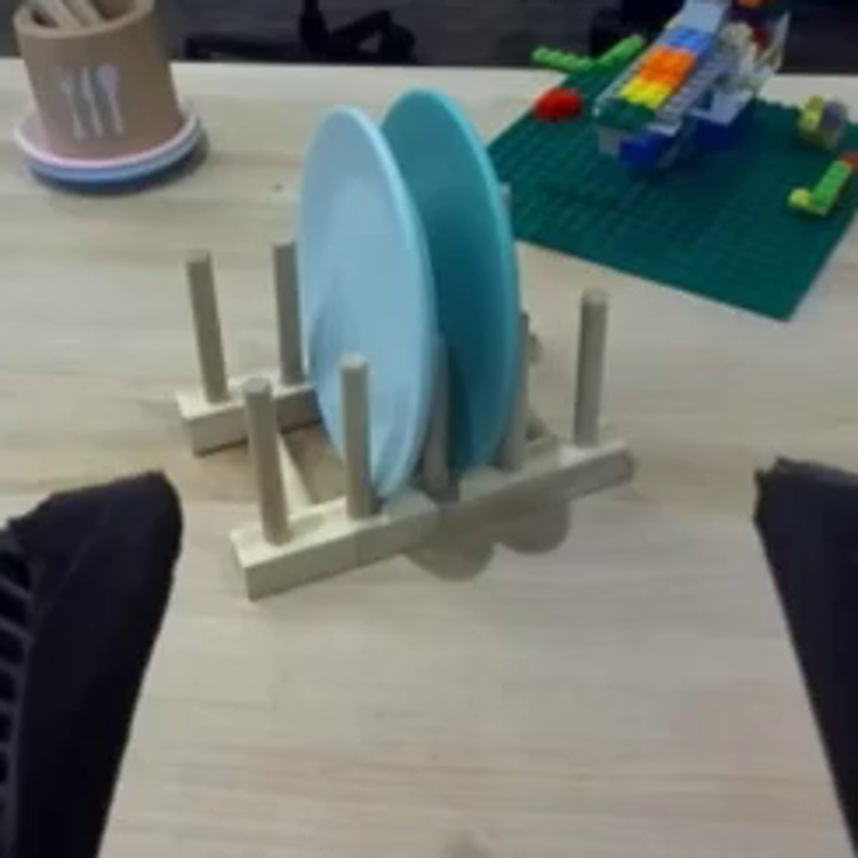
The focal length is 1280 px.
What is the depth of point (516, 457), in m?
0.390
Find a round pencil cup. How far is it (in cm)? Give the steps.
Position in the image: (99, 68)
Endpoints: (33, 88), (165, 54)
Size in pixels = sqrt((165 - 33)^2 + (88 - 54)^2) = 136 px
Physical size ≈ 5.6 cm
Depth = focal length * physical size / size in pixels = 1280 * 5.6 / 136 = 52.7 cm
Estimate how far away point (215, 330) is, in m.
0.398
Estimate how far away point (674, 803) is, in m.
0.321
